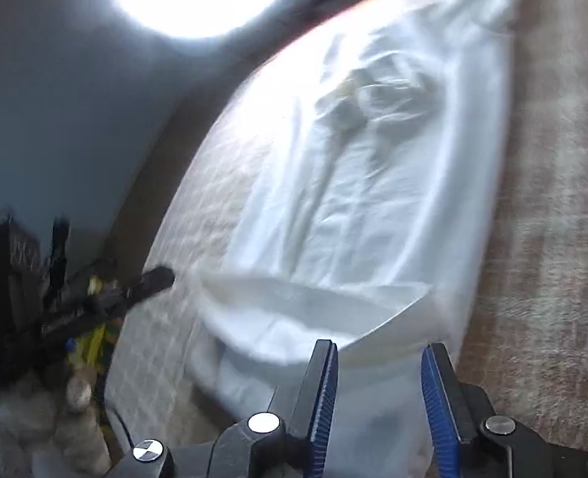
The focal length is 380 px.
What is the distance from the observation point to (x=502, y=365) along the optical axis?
0.134m

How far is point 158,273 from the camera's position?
1.048 feet

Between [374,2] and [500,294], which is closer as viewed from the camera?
[500,294]

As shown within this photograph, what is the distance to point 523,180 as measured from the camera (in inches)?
6.52

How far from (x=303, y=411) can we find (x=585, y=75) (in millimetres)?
227

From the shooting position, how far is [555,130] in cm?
16.2

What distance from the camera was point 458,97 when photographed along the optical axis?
0.206 metres

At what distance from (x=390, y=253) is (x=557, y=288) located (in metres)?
0.087

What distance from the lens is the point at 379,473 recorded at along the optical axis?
14.3 cm

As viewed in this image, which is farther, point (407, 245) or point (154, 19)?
point (154, 19)

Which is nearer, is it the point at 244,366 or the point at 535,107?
the point at 535,107

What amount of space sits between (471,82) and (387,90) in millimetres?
65

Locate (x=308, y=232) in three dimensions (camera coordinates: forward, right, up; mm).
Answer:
(259, 10, 4)

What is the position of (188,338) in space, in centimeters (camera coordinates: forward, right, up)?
(33.5, -9.9, -9.0)

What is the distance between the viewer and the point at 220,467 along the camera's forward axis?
66 mm

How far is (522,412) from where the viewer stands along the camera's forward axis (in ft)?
0.385

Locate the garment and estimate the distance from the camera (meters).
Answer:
(381, 204), 0.216 meters
